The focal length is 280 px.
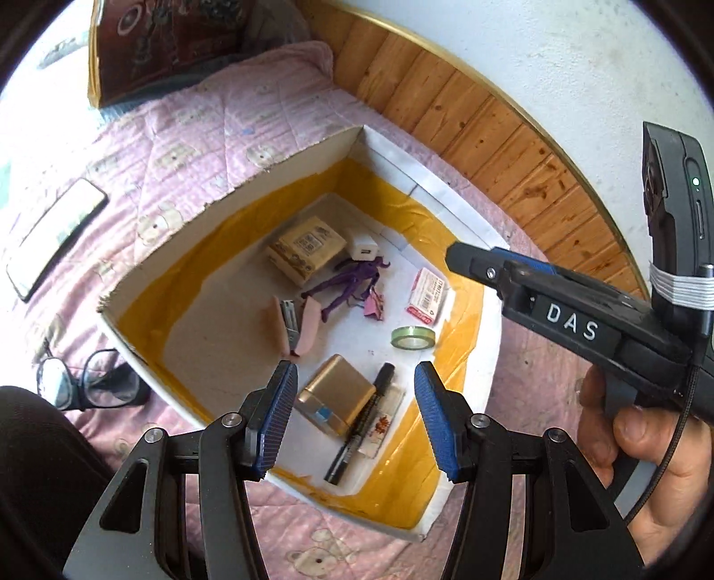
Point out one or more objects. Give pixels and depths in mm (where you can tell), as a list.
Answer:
- green tape ring (413, 338)
- black marker (361, 428): 236 mm
- rounded gold tin (336, 395): 208 mm
- small red-and-white packet (428, 297): 337 mm
- slim black phone (53, 237)
- box (249, 188): 175 mm

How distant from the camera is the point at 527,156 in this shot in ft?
1.539

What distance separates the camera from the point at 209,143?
1.067 feet

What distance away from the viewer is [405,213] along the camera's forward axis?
32.6 cm

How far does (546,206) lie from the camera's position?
51.7 cm

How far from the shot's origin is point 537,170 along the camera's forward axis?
1.560 ft

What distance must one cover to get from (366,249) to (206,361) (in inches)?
8.06

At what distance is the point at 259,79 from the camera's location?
0.433 meters

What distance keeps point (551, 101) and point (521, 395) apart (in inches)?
23.07

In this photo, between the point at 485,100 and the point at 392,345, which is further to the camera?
the point at 485,100

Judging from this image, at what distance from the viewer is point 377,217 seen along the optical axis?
0.351m

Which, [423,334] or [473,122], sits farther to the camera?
[473,122]

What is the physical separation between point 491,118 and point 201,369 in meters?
0.675

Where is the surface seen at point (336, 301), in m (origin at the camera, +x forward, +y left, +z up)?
(0.286, 0.017, -0.006)

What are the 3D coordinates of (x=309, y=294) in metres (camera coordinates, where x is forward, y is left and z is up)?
(0.279, 0.044, 0.002)

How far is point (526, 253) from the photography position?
0.550 m

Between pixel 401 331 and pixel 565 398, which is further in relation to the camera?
pixel 565 398

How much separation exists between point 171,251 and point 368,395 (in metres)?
0.183
